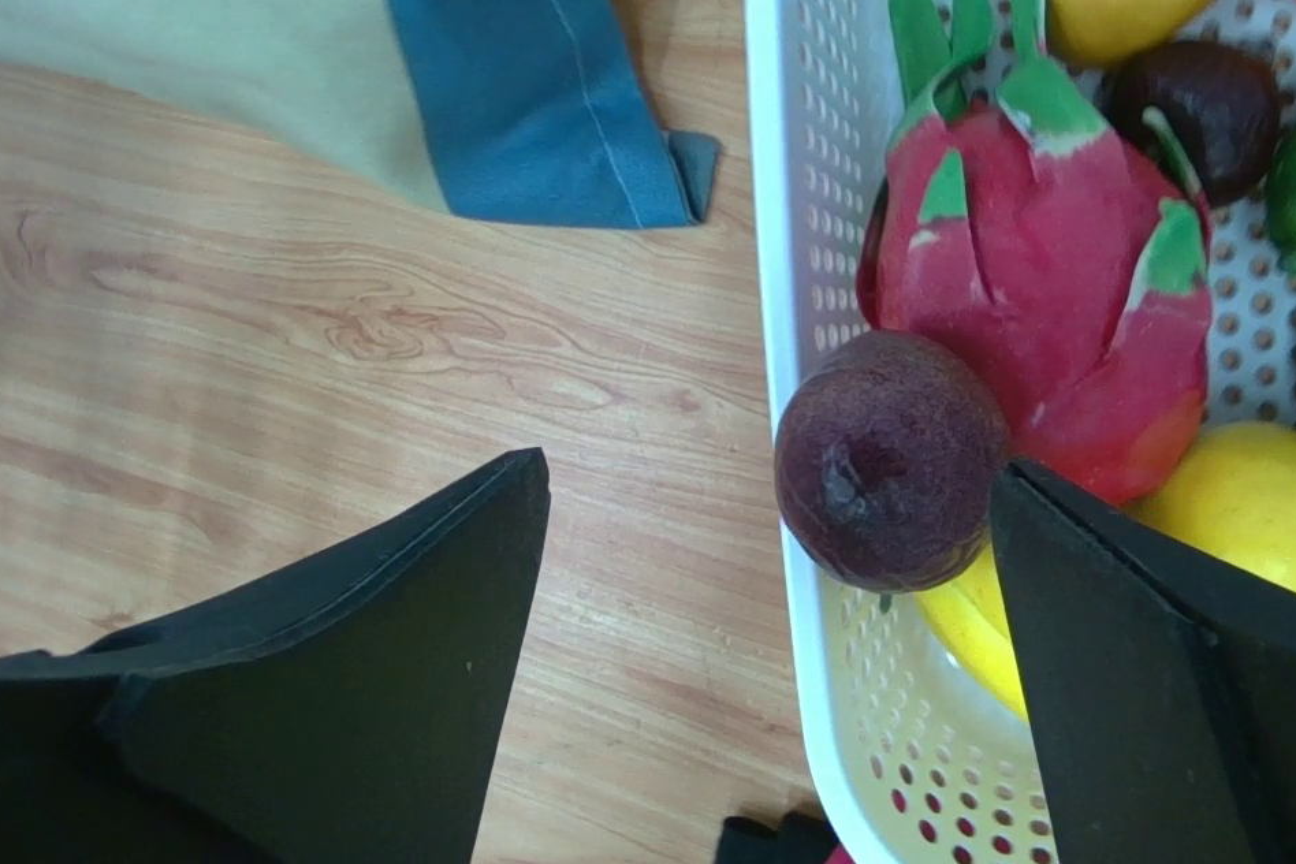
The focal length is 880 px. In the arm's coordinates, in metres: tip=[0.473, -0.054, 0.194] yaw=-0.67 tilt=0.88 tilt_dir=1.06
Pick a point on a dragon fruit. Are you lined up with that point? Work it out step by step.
Dragon fruit: at (1054, 290)
Going straight down, the gripper lands at: (798, 447)
Offset right in the picture ≈ 0.056 m
Offset up in the picture ≈ 0.035 m
Picture right, in the arm's axes = (cos(yaw), sin(yaw)) = (cos(-0.67), sin(-0.67)) = (0.784, -0.621)
Picture up, in the arm's axes = (-sin(yaw), cos(yaw)) = (0.621, 0.784)
Move = offset right × picture right + offset up × picture up = 0.056 × (0.784, -0.621) + 0.035 × (0.621, 0.784) = (0.066, -0.007) m
Goal = tip + move = (0.473, -0.054) + (0.066, -0.007) = (0.539, -0.061) m
Length of the move = √(0.066² + (-0.007)²) = 0.066 m
Lined up (within 0.02 m)? 0.066 ≥ 0.02, so no
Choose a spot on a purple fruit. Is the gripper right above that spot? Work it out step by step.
Purple fruit: at (893, 461)
Going straight down, the gripper lands at: (798, 447)
Offset right in the picture ≈ 0.020 m
Offset up in the picture ≈ -0.002 m
Picture right, in the arm's axes = (cos(yaw), sin(yaw)) = (cos(-0.67), sin(-0.67)) = (0.784, -0.621)
Picture up, in the arm's axes = (-sin(yaw), cos(yaw)) = (0.621, 0.784)
Move = offset right × picture right + offset up × picture up = 0.020 × (0.784, -0.621) + (-0.002) × (0.621, 0.784) = (0.014, -0.014) m
Goal = tip + move = (0.473, -0.054) + (0.014, -0.014) = (0.487, -0.068) m
Length of the move = √(0.014² + (-0.014)²) = 0.01980 m
Lined up (within 0.02 m)? 0.01980 < 0.02, so yes
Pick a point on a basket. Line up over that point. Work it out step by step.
Basket: at (777, 126)
Going straight down, the gripper lands at: (798, 447)
Offset right in the picture ≈ -0.013 m
Offset up in the picture ≈ 0.080 m
Picture right, in the arm's axes = (cos(yaw), sin(yaw)) = (cos(-0.67), sin(-0.67)) = (0.784, -0.621)
Picture up, in the arm's axes = (-sin(yaw), cos(yaw)) = (0.621, 0.784)
Move = offset right × picture right + offset up × picture up = -0.013 × (0.784, -0.621) + 0.080 × (0.621, 0.784) = (0.039, 0.071) m
Goal = tip + move = (0.473, -0.054) + (0.039, 0.071) = (0.512, 0.017) m
Length of the move = √(0.039² + 0.071²) = 0.081 m
Lined up to begin with (within 0.02 m)? 0.081 ≥ 0.02, so no
